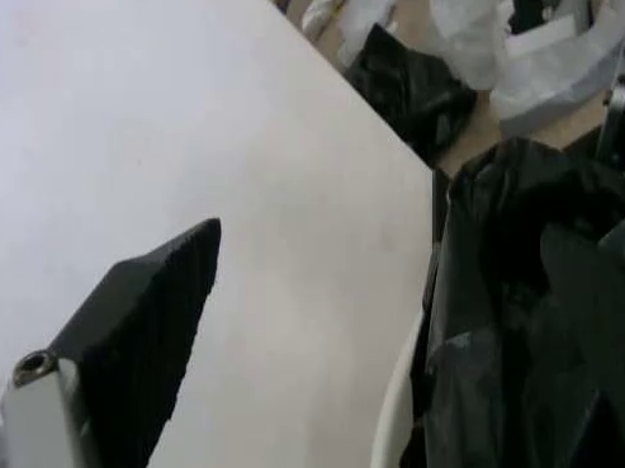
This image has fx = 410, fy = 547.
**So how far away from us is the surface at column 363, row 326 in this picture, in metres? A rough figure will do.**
0.52

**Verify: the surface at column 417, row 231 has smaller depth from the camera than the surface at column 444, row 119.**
yes

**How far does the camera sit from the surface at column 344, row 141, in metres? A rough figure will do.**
0.60

